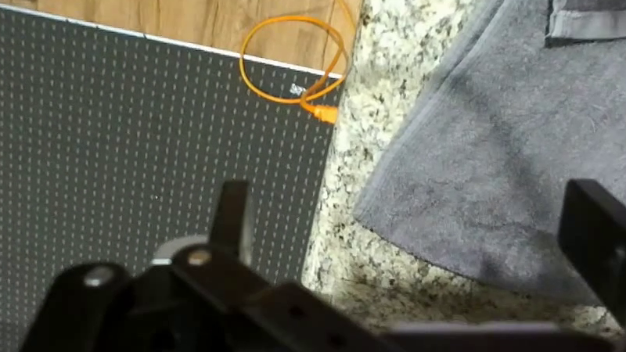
Input: what is distance of the spot at <125, 286> to the camera
In m, please.
Output: 0.106 metres.
Input: Is the spot at <250, 324> less than 0.2 metres out from the lens? True or false?
Output: True.
Input: Depth reading at the spot at <581, 339> in m?
Output: 0.097 metres.
Input: Give me the direct distance from the spot at <203, 69> to the spot at <180, 16>. In m, please.
Output: 0.131 metres.
Input: Could you check which is nearer to the camera, the spot at <420, 69> or the spot at <275, 88>?
Output: The spot at <420, 69>.
Input: How much distance separates the camera from the spot at <180, 16> in m?
Output: 1.290 metres.
